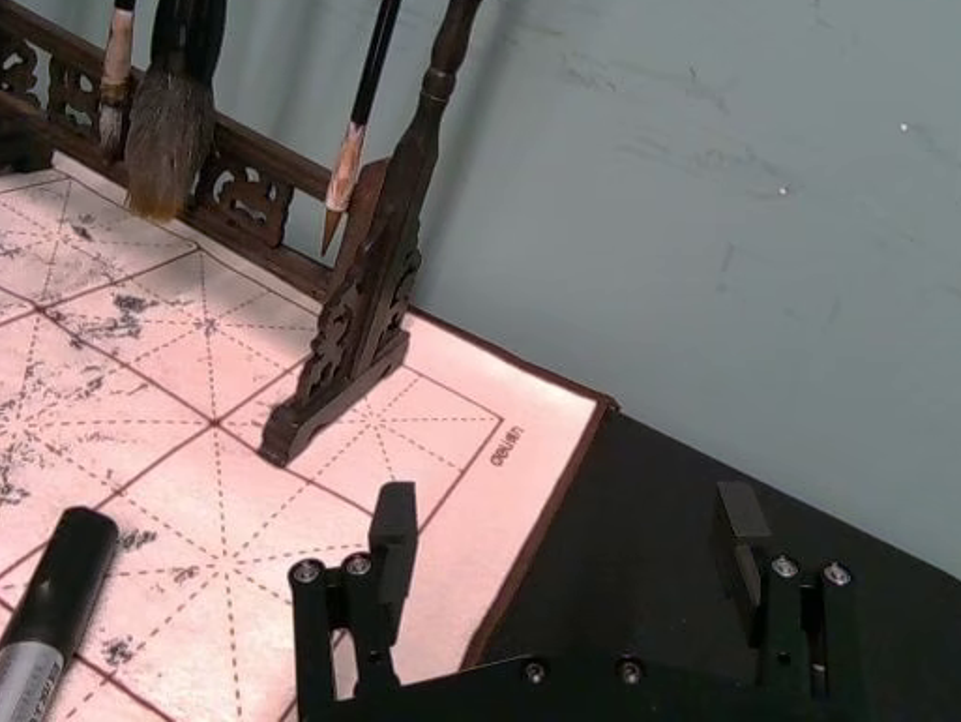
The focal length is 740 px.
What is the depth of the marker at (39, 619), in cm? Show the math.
Actual size: about 2.0 cm
Endpoints: (15, 608), (82, 639)
Apparent size = sqrt((82 - 15)^2 + (639 - 608)^2) = 74 px
Distance from the camera = focal length * actual size / apparent size = 740 * 2.0 / 74 = 20.0 cm
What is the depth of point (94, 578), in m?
0.228
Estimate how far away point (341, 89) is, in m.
0.427
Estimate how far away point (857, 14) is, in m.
0.343
